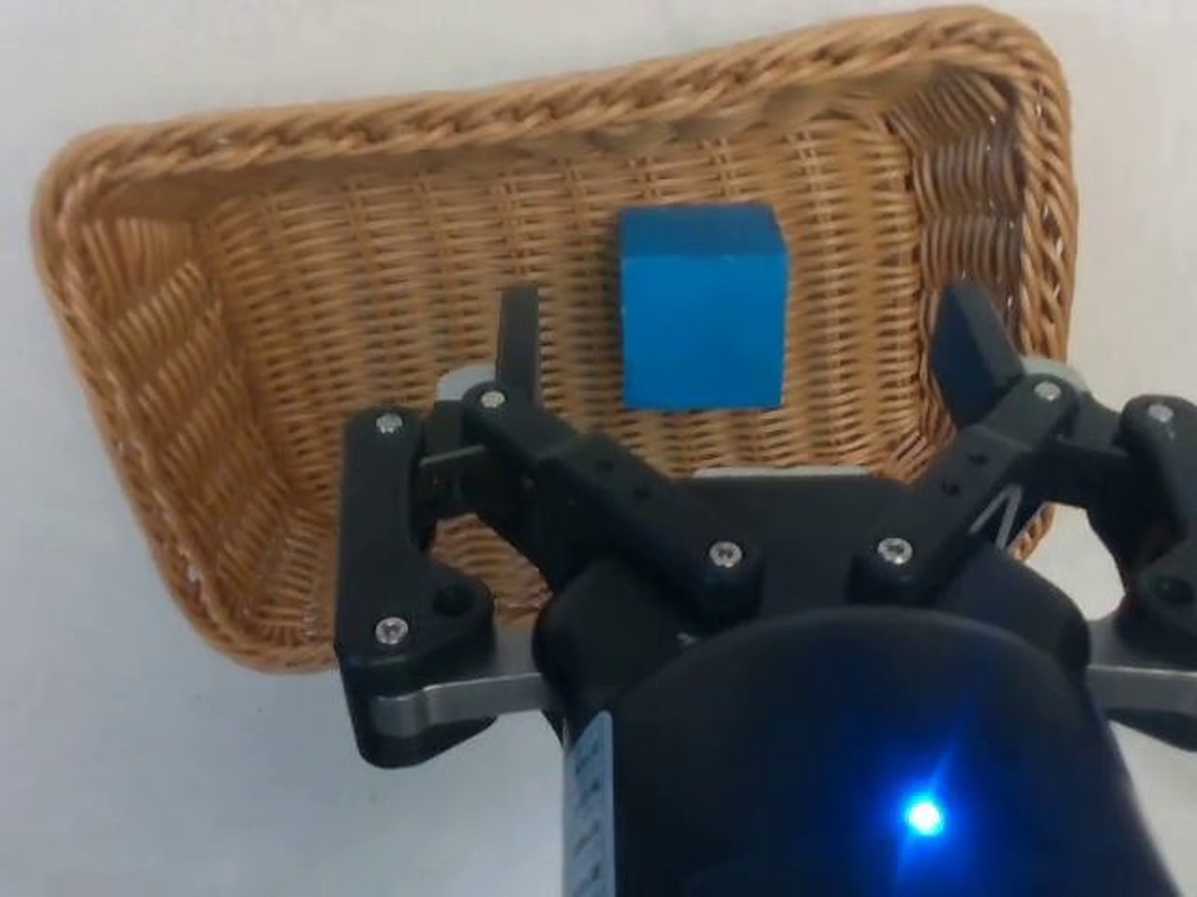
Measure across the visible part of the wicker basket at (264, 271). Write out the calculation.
True span ≈ 29.6 cm
Edges: (97, 415), (1072, 272)
Span in pixels = √((1072 − 97)² + (415 − 272)²) = 985 px
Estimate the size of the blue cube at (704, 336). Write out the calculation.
True span ≈ 6.6 cm
Edges: (702, 206), (706, 408)
Span in pixels = √((706 − 702)² + (408 − 206)²) = 202 px
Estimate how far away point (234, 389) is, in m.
0.40
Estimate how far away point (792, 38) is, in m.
0.31
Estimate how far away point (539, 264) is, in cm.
38.3
